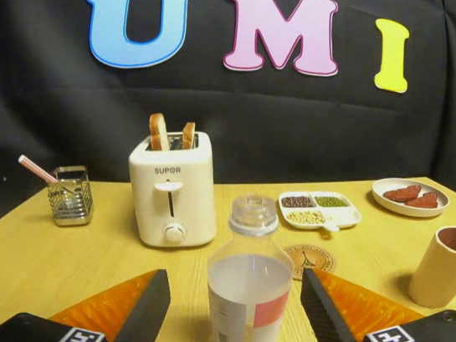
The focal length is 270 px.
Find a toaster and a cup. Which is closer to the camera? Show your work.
Toaster: pixel (172, 190), depth ≈ 33.2 cm
Cup: pixel (455, 252), depth ≈ 20.9 cm
Compare the depths: 20.9 < 33.2
Closer to the camera: cup
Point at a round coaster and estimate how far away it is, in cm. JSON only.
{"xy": [310, 257], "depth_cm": 36.5}
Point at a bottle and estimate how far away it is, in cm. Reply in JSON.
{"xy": [251, 267], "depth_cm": 14.3}
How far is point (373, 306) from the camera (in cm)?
9.3
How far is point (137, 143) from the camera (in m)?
0.675
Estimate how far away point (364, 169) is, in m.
0.871
